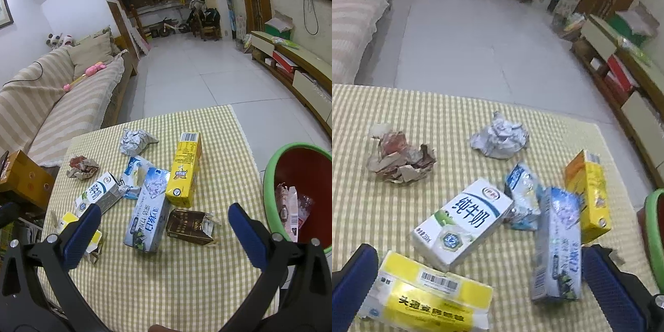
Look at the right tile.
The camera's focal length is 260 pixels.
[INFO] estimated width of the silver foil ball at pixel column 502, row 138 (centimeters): 6.9
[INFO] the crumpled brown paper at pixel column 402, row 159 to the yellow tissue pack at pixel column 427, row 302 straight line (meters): 0.164
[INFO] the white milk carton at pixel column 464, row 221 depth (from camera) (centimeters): 26.6
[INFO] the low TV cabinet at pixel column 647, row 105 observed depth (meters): 1.252
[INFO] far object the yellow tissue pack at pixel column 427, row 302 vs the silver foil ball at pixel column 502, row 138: silver foil ball
